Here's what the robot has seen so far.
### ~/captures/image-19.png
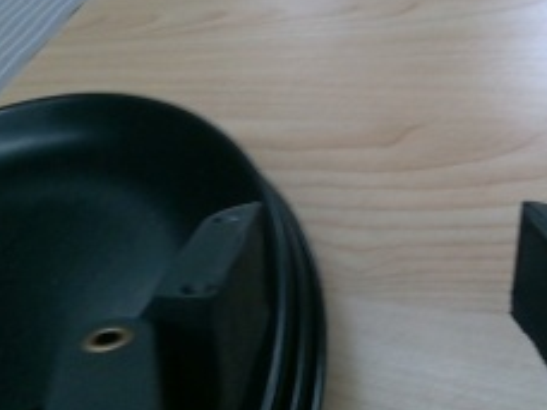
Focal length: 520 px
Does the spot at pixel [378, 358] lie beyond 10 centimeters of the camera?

Yep.

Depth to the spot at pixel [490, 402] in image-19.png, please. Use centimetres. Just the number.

14.2

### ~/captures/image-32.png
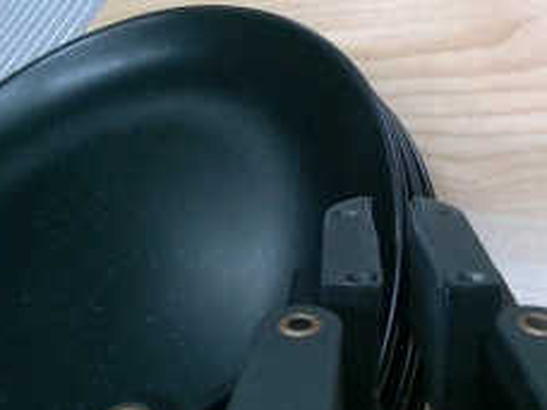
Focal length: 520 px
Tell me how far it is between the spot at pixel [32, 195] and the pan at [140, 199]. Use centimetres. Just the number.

5.2

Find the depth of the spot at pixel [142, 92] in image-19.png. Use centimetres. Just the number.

29.5

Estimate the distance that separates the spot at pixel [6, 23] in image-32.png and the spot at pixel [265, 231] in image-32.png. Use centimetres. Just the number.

31.8

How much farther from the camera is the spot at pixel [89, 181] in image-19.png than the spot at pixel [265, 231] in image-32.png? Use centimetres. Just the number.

4.9

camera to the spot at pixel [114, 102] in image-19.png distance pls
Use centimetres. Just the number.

20.9

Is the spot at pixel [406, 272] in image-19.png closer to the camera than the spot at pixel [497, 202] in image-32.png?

Nope.

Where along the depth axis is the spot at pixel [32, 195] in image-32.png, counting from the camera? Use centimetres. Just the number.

21.8

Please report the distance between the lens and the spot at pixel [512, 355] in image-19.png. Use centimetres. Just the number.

14.8

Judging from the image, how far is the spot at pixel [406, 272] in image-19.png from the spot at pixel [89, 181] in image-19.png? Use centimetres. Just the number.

12.5

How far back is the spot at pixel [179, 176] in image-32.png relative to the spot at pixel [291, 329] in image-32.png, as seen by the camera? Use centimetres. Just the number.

12.3

